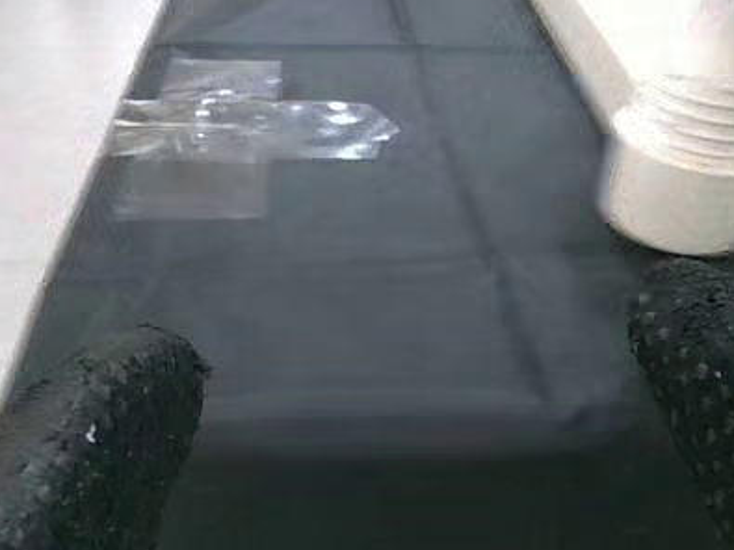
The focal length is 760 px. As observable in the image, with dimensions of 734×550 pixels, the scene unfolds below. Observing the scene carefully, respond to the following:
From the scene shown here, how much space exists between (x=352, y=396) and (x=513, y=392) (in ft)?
0.14

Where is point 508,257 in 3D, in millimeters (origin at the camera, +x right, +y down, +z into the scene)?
(46, -6, 246)

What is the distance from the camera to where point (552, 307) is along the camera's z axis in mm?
227

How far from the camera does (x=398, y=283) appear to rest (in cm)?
23.5

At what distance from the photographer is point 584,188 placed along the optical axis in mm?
282

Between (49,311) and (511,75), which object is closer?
(49,311)

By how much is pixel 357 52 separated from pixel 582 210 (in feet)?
0.55

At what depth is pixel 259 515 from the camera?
0.640 ft

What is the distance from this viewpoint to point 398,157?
0.30m

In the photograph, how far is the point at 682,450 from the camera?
0.09 m

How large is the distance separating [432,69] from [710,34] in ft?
0.55

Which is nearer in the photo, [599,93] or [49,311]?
[49,311]

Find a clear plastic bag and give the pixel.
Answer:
(235, 134)

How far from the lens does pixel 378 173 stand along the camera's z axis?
289mm

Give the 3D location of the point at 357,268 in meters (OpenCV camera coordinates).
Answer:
(-0.003, -0.002, 0.240)

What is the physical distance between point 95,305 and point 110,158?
9.0 cm

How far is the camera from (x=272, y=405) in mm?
193

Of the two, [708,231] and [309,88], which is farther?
[309,88]
